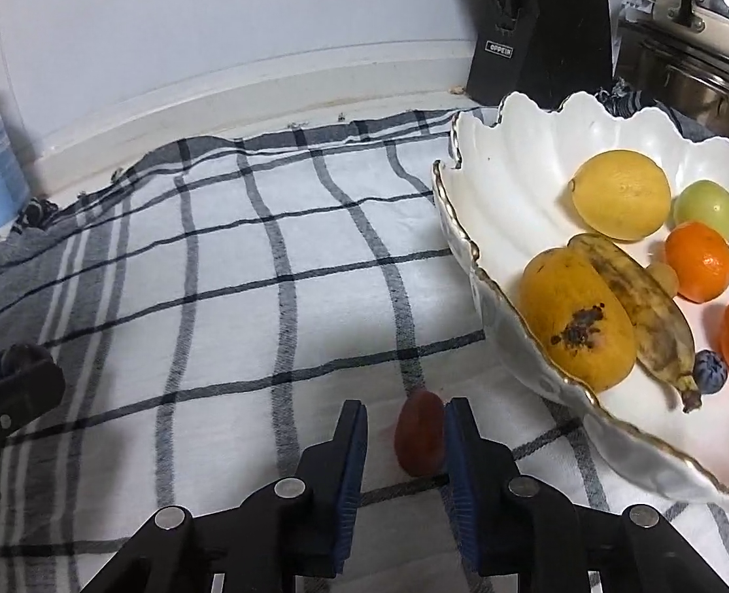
the spot at [590, 151] depth (from camera): 23.0 centimeters.
viewer distance to the spot at [234, 379]: 17.0 centimeters.
camera depth of the spot at [528, 278]: 13.5 centimeters.
farther object (the spot at [275, 367] | the spot at [624, 133]): The spot at [624, 133].
